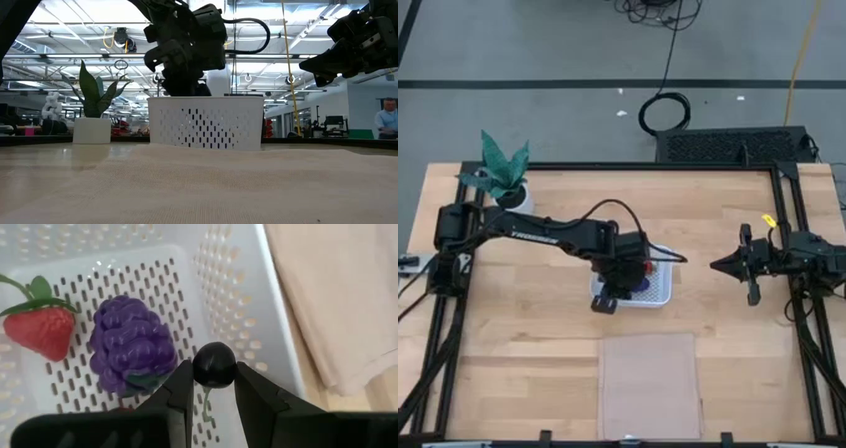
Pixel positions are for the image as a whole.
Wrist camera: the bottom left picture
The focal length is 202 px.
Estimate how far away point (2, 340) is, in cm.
11.6
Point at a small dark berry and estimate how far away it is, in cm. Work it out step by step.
Pixel: (213, 365)
Endpoints: (214, 342), (214, 388)
Apparent span = 388 - 342 = 46 px
Real span ≈ 2.0 cm
Distance = focal length * real span / apparent span = 202 * 2.0 / 46 = 8.8 cm
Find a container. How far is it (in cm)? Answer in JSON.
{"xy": [235, 280], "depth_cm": 9.7}
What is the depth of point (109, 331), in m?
0.100
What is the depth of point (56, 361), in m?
0.129
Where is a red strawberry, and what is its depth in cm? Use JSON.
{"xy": [40, 329], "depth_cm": 10.6}
